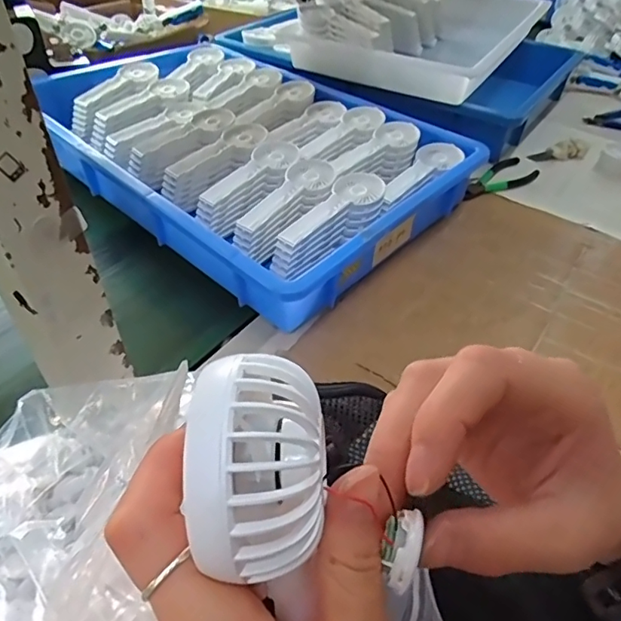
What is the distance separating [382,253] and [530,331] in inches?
6.92

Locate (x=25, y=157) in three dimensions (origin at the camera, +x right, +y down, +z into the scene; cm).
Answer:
(-12.4, -6.6, 22.5)

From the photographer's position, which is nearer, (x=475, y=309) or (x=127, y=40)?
(x=475, y=309)

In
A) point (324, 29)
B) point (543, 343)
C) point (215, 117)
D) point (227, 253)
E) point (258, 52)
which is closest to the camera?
point (227, 253)

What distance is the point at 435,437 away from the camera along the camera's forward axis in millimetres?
142

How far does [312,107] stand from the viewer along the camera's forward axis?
719 mm

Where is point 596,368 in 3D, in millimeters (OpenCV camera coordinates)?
(274, 56, 494)

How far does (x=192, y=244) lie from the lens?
0.515 meters

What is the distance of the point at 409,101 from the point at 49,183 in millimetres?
621

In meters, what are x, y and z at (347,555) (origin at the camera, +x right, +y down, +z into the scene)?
(0.010, 0.064, 0.136)

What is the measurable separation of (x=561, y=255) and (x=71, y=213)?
54.6 cm

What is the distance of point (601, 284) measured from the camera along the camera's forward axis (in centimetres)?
58.9

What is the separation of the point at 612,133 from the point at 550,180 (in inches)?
9.58

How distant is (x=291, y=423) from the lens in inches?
5.46

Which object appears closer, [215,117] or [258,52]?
[215,117]

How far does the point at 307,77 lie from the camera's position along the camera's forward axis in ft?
2.553

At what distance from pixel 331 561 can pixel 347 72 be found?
29.35 inches

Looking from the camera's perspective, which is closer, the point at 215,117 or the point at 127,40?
the point at 215,117

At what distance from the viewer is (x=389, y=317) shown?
0.544 m

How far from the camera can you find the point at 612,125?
0.893 metres

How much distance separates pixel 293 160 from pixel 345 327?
224 millimetres

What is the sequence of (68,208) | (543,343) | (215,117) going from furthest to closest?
1. (215,117)
2. (543,343)
3. (68,208)

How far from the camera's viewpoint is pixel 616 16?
0.998 metres
